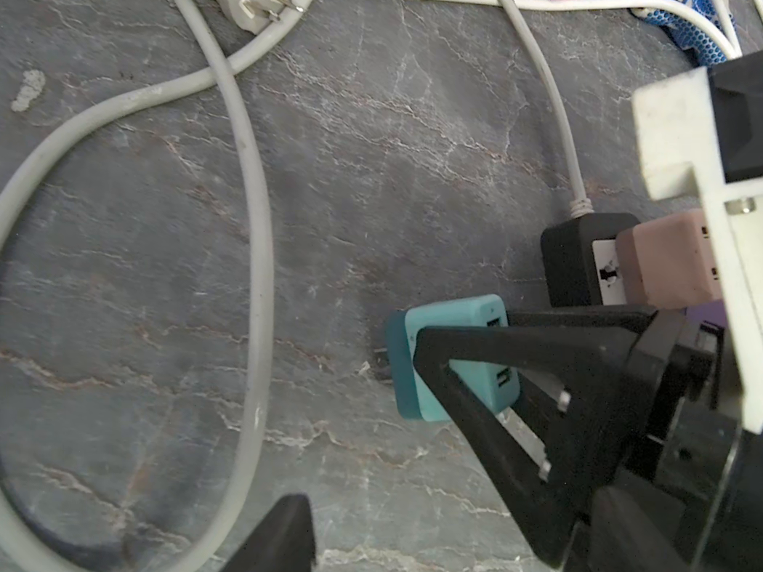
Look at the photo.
Estimate how far the teal plug @ x=495, y=382 sits to the left or right of the gripper tips.
A: left: 2 cm
B: right: 2 cm
Answer: B
If the gripper moves 6 cm in the direction it points, is it still short of the teal plug @ x=495, y=382, or not?
A: No
B: Yes
Answer: B
